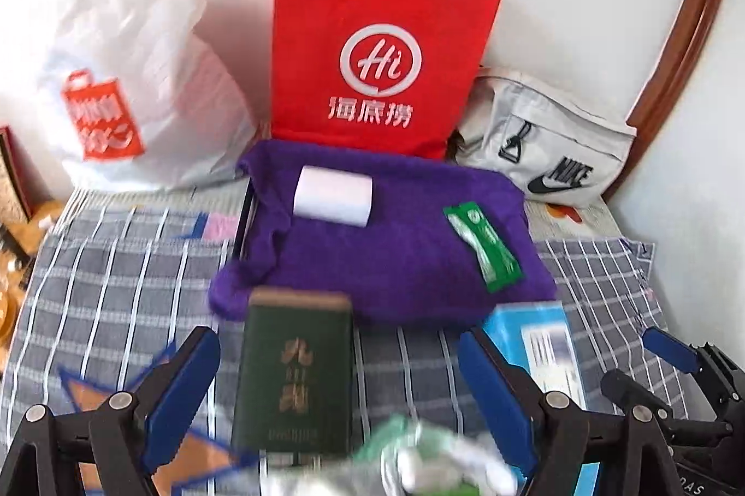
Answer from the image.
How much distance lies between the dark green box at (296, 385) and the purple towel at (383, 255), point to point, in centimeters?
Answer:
18.3 centimeters
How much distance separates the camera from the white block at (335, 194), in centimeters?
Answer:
35.6 centimeters
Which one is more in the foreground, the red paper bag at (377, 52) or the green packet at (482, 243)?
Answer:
the red paper bag
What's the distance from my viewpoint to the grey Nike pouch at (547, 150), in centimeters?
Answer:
39.2 centimeters
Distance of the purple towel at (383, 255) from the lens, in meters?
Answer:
0.353 meters
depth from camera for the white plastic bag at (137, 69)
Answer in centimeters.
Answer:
21.3 centimeters
